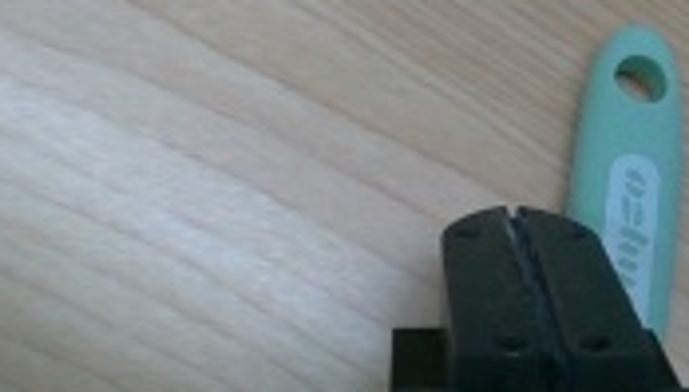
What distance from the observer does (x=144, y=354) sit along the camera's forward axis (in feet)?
0.360

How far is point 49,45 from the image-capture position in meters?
0.121

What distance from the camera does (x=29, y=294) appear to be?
0.111m

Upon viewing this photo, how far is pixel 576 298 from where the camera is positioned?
8.0 cm

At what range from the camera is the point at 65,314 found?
0.363 ft

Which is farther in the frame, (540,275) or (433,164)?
(433,164)

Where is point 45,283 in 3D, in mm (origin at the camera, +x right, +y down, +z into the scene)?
(-37, 11, 112)

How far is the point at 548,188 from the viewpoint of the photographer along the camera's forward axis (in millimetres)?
119

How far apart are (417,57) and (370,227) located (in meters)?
0.026

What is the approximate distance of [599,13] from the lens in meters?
0.127

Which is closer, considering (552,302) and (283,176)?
(552,302)

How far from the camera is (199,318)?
0.365 feet

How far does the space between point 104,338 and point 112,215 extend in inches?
0.62

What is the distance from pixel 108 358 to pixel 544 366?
0.193ft

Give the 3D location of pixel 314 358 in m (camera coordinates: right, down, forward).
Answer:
(-0.003, 0.021, 0.110)

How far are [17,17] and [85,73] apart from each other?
0.040ft
